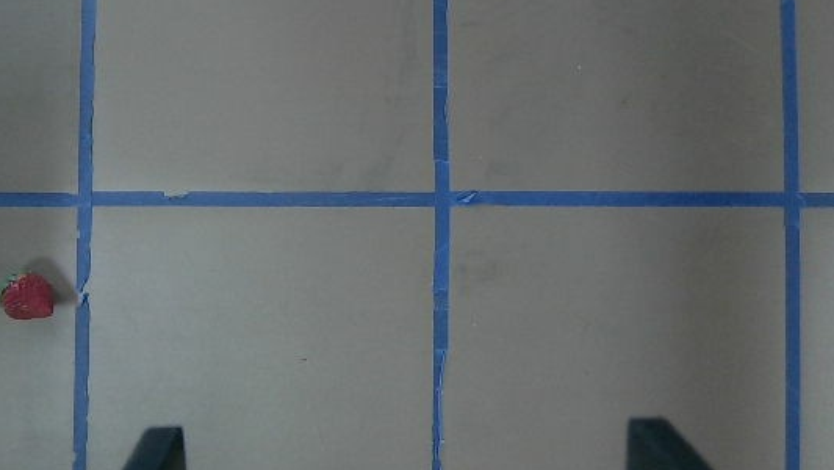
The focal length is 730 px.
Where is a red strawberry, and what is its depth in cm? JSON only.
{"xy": [25, 296], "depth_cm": 47.0}
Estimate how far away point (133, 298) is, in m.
0.494
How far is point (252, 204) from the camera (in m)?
0.496
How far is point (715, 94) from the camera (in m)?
0.493
